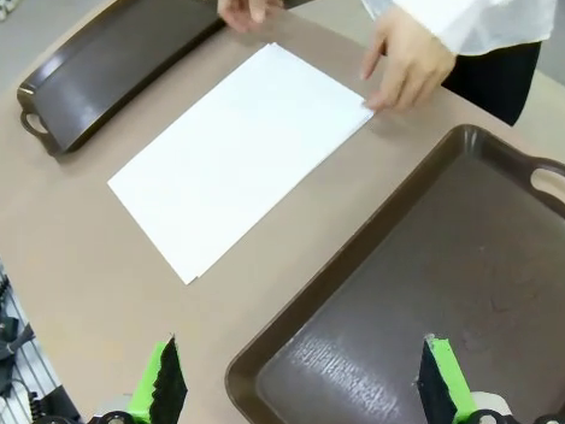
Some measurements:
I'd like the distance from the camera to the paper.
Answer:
That's 54.0 centimeters.
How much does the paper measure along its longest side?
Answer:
31.5 centimeters, roughly.
